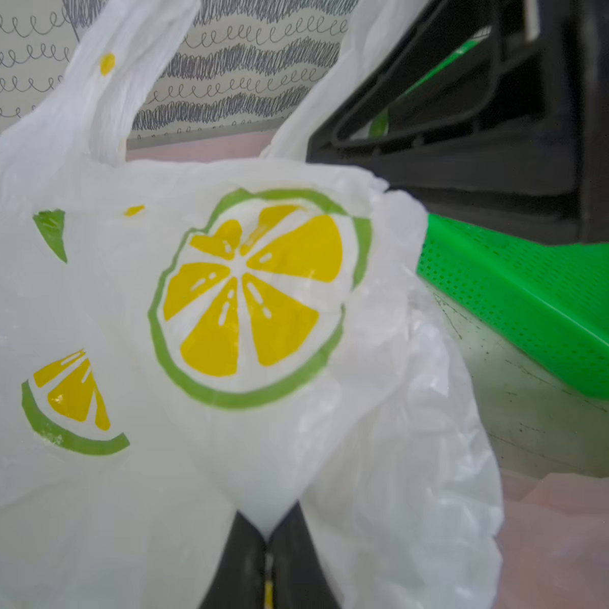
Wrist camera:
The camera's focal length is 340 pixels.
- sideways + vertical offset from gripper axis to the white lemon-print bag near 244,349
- 0.7 centimetres to the left, 3.6 centimetres up
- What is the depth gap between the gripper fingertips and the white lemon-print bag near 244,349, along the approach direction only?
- 1.2 centimetres
